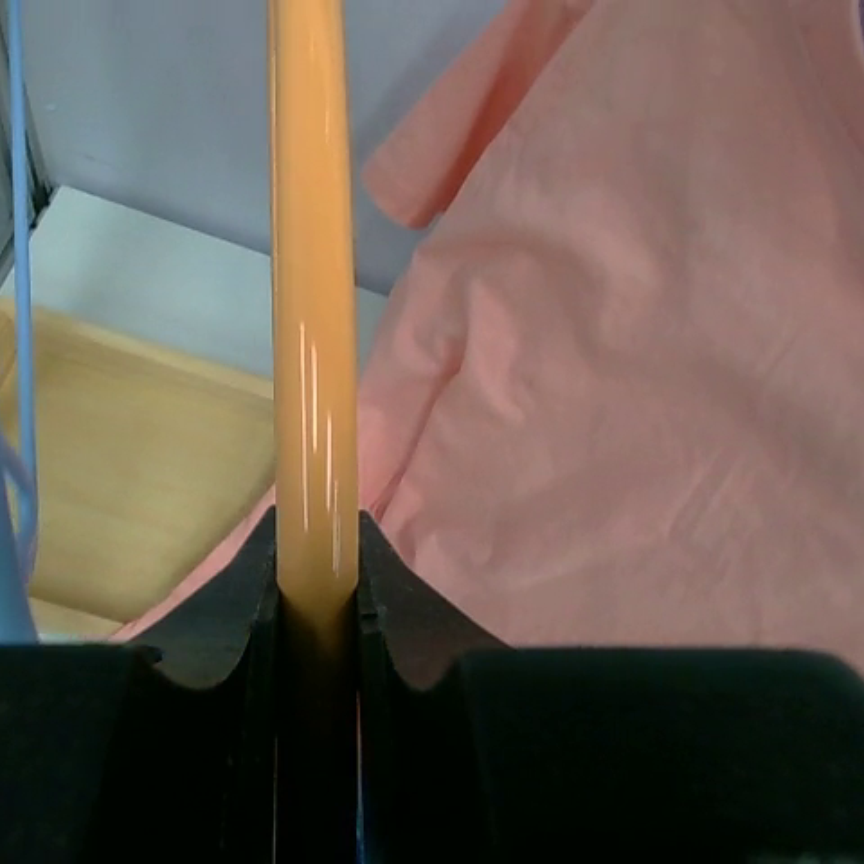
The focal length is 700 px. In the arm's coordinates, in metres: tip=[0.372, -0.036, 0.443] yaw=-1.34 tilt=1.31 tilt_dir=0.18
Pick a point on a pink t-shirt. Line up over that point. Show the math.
Pink t-shirt: at (632, 387)
Spot straight below the gripper: (209, 700)
Error right in the picture: about 0.176 m
Error up in the picture: about 0.123 m
Picture right, in the arm's axes = (cos(yaw), sin(yaw)) = (cos(-1.34), sin(-1.34)) = (0.229, -0.973)
Picture up, in the arm's axes = (-sin(yaw), cos(yaw)) = (0.973, 0.229)
Move = error right * picture right + error up * picture up = 0.176 * (0.229, -0.973) + 0.123 * (0.973, 0.229) = (0.160, -0.143) m
Goal = tip + move = (0.372, -0.036) + (0.160, -0.143) = (0.532, -0.179) m
Length of the move = sqrt(0.160^2 + (-0.143)^2) = 0.215 m
Lined up before the move (within 0.02 m)? 0.215 >= 0.02, so no
